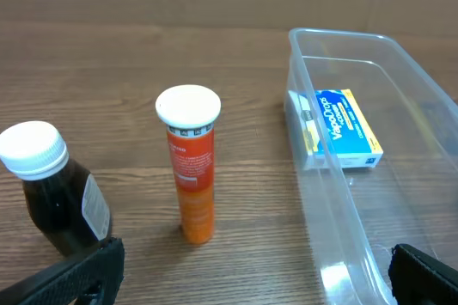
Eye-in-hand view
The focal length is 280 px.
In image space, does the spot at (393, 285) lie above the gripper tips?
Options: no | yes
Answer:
no
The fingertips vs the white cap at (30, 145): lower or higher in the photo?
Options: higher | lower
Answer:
lower
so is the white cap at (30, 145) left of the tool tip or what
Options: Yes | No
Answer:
Yes
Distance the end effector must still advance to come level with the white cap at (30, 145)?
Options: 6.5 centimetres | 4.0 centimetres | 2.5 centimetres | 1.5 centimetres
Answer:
6.5 centimetres
